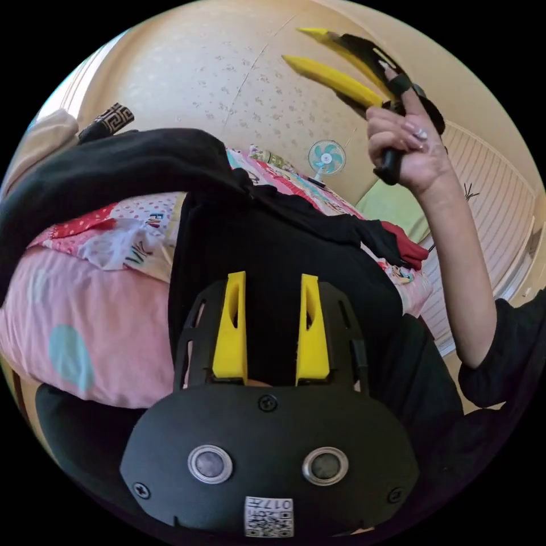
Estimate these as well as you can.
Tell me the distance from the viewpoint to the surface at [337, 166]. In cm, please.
143.3
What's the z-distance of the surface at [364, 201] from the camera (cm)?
221.3
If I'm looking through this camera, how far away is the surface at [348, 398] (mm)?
46
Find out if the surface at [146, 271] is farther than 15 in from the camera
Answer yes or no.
no
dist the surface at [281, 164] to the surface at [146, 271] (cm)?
167.3
